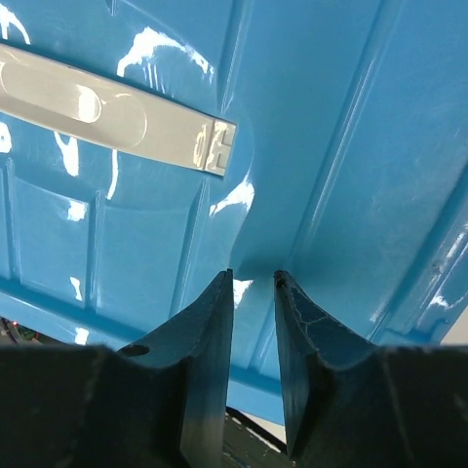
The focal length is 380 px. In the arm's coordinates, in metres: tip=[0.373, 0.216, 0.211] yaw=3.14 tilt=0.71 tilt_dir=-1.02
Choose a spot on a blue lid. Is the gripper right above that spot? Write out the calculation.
Blue lid: pixel (402, 138)
Where the gripper would land: (254, 277)
Error right in the picture: about 0.049 m
Error up in the picture: about 0.054 m
Picture right, in the arm's axes = (cos(yaw), sin(yaw)) = (cos(3.14), sin(3.14)) = (-1.000, 0.002)
Picture up, in the arm's axes = (-sin(yaw), cos(yaw)) = (-0.002, -1.000)
Move = error right * picture right + error up * picture up = 0.049 * (-1.000, 0.002) + 0.054 * (-0.002, -1.000) = (-0.049, -0.054) m
New position = tip + move = (0.373, 0.216) + (-0.049, -0.054) = (0.324, 0.162) m
Length of the move = sqrt((-0.049)^2 + (-0.054)^2) = 0.073 m
Lined up (within 0.02 m)? 0.073 >= 0.02, so no
